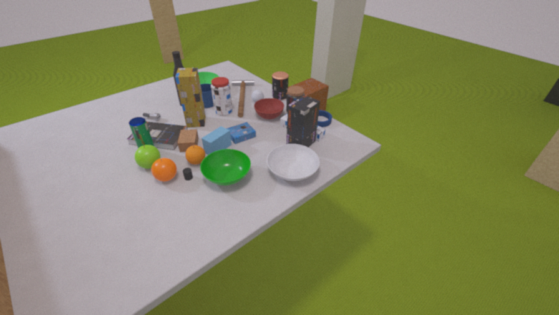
What's the straight distance from the hammer @ 242,94 over to the book @ 162,135?

approximately 0.42 m

What's the straight distance from the can @ 279,85 over to the box @ 302,121?

approximately 0.39 m

What's the straight distance from point 408,259 over to point 520,174?

approximately 1.26 m

What's the straight distance from point 167,103 over to point 558,183?

approximately 2.52 m

What's the straight distance from point 269,115 over to point 188,140?

approximately 0.33 m

Hey, which is nearer the camera, the book @ 162,135 or the hammer @ 242,94?

the book

Give me the range from the camera to the can @ 279,85.

approximately 1.30 m

At what distance from the camera does the box @ 302,121 appear?

approximately 0.97 m

